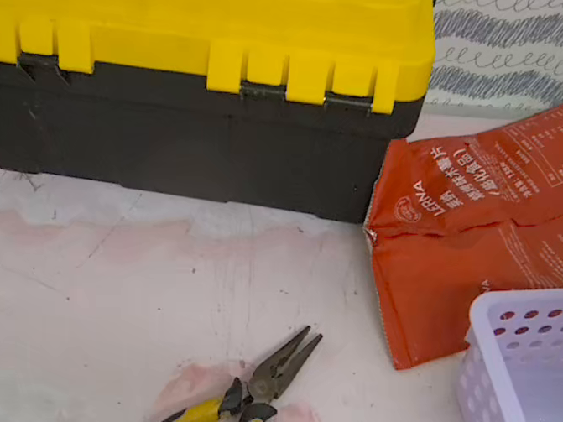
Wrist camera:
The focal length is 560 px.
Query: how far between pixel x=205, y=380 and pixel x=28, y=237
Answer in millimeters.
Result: Just about 191 mm.
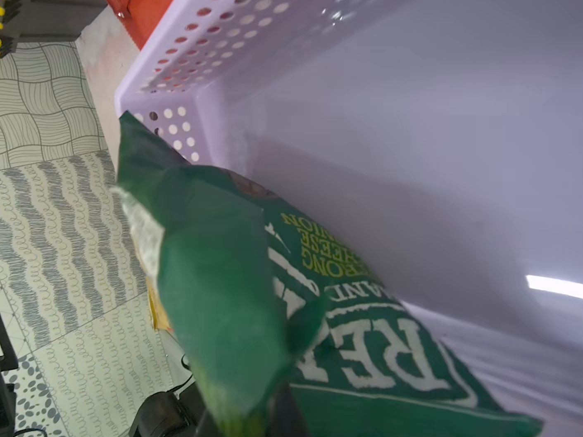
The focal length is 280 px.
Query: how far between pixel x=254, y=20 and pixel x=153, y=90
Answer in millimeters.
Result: Just about 117 mm.
